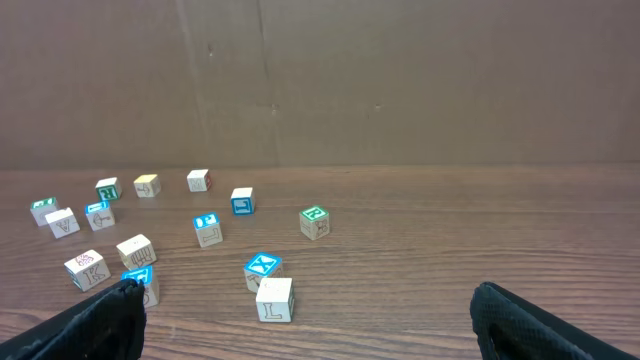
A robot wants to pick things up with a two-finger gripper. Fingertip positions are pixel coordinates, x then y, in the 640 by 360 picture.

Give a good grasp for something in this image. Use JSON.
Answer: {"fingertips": [[237, 282], [308, 307]]}

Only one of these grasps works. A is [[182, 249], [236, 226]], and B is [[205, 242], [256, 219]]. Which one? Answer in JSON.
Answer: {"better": "A", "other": "finger_hits_object"}

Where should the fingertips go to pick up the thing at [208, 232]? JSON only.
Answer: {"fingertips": [[189, 241], [228, 229]]}

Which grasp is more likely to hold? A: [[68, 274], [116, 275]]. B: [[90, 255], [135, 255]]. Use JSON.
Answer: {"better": "A", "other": "misses"}

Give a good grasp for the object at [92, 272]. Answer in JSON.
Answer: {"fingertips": [[60, 303], [117, 254]]}

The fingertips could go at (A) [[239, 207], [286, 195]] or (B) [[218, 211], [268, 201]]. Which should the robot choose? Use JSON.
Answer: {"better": "B", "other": "finger_hits_object"}

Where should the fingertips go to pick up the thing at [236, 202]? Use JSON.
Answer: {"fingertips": [[228, 207], [262, 205]]}

